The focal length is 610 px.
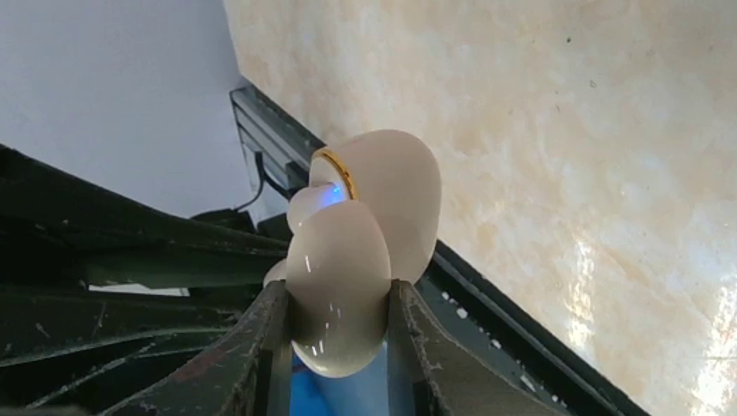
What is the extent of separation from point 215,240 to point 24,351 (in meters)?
0.05

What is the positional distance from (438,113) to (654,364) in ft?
0.53

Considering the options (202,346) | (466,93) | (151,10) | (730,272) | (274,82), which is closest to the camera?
(202,346)

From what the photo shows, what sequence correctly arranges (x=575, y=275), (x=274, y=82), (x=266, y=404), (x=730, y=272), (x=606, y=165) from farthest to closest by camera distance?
1. (x=274, y=82)
2. (x=575, y=275)
3. (x=606, y=165)
4. (x=730, y=272)
5. (x=266, y=404)

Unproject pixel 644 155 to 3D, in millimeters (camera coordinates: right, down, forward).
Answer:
(96, -18, 213)

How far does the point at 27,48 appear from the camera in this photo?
654 millimetres

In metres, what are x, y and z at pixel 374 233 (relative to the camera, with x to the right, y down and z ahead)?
(0.001, 0.005, 0.128)

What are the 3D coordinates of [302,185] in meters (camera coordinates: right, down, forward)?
(-0.063, -0.022, 0.588)

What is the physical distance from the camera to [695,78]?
0.607 feet

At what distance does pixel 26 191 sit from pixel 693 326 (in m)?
0.22

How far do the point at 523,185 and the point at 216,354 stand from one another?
0.697ft

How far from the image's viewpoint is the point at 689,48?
0.601 ft

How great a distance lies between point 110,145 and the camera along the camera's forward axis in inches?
29.14

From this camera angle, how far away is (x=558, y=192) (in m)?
0.26

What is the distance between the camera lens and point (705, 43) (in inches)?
7.01

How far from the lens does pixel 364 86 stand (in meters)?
0.41

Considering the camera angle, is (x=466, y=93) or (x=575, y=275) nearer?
(x=575, y=275)

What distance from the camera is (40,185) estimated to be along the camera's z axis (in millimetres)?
146

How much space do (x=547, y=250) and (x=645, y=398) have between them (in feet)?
0.24

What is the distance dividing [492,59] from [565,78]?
1.79 inches

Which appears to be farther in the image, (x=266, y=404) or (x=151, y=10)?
(x=151, y=10)

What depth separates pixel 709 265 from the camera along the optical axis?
0.668ft

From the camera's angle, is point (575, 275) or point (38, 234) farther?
point (575, 275)
